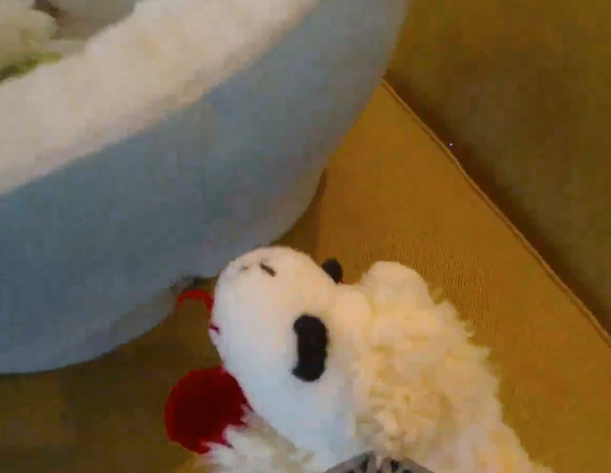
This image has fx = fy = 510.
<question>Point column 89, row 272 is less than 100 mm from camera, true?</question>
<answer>No</answer>
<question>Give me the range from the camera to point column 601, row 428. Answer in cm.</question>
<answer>29.2</answer>
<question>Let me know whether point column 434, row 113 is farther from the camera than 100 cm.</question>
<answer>No</answer>
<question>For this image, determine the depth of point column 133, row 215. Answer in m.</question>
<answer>0.179</answer>
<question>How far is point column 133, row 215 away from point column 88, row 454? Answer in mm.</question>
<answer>181</answer>
